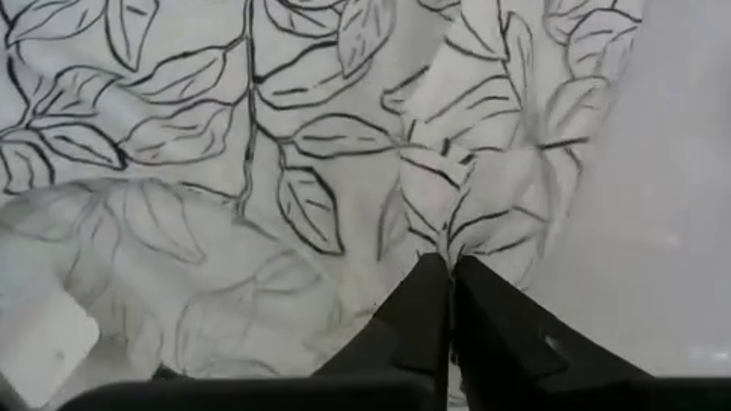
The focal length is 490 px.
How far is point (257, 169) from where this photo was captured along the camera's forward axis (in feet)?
0.71

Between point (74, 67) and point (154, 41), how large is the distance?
0.03m

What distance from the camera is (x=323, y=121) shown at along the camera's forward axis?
0.22 m

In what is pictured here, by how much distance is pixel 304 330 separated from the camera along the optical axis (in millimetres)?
209

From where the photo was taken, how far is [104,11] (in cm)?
22.3

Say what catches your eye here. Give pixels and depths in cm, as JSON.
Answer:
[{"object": "leaf-print cloth", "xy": [221, 115], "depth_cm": 21.8}]

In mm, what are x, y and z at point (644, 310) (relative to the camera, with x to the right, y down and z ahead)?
(127, 48, 213)

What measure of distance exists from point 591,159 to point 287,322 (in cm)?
15.4

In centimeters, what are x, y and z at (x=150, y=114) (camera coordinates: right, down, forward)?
(-9.2, -3.9, 21.6)

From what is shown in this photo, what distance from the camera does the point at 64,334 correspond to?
191 millimetres

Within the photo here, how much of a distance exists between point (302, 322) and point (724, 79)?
228 millimetres

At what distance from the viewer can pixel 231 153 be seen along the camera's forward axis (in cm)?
21.6

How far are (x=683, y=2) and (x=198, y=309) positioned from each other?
0.876 feet

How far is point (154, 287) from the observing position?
0.21m

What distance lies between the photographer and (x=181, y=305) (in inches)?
8.28
